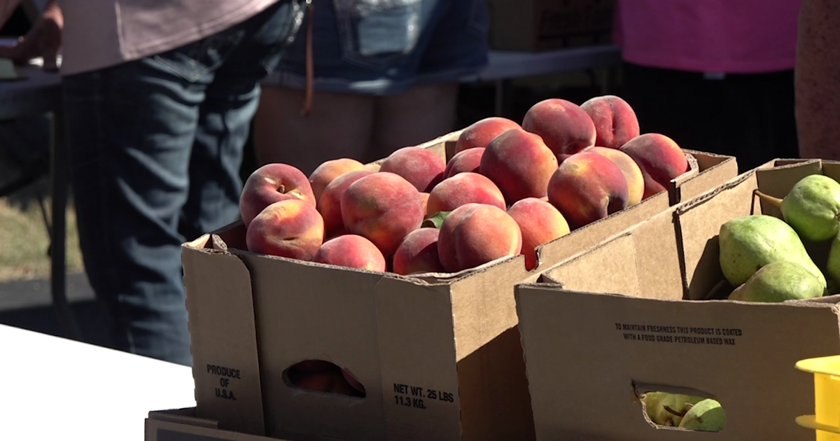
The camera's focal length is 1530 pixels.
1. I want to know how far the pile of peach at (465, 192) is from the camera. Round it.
1.4 m
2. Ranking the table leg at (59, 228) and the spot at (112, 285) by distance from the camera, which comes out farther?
the table leg at (59, 228)
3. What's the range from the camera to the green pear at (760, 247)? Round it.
1.4 m
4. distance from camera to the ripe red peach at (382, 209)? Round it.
1.4 m
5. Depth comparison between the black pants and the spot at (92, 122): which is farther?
the black pants
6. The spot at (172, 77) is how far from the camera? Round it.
2.2 m
